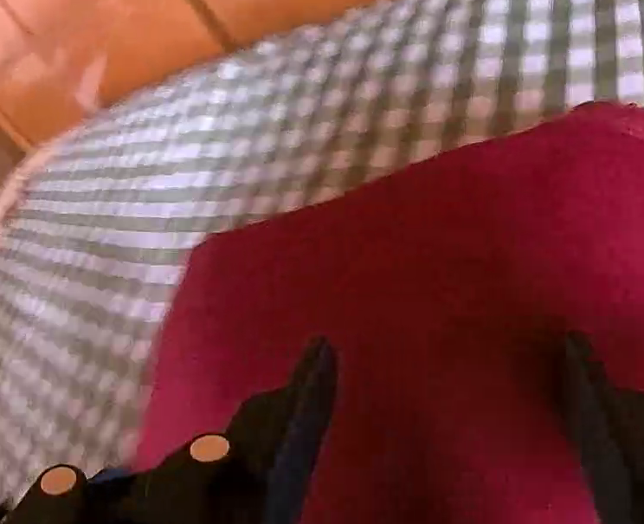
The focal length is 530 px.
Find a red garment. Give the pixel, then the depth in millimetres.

(442, 244), 152 mm

